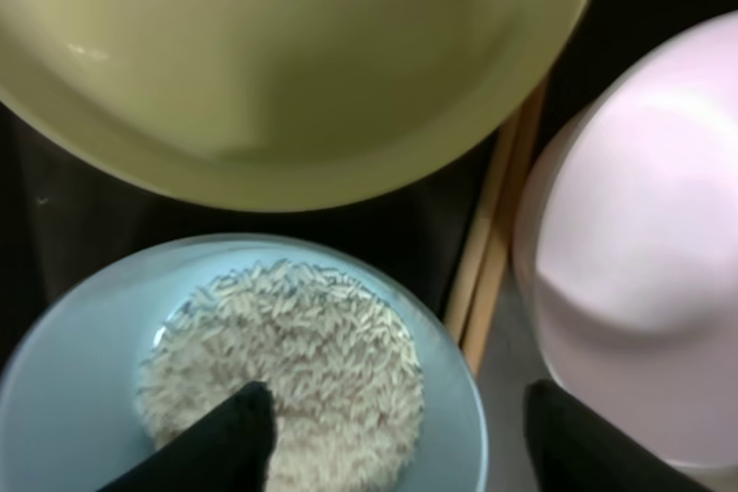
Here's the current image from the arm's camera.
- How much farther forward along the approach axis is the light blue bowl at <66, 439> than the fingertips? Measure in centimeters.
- 2.2 cm
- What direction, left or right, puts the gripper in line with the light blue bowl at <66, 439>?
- left
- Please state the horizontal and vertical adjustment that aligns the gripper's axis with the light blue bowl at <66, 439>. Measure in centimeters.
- 9.8 cm left, 3.8 cm down
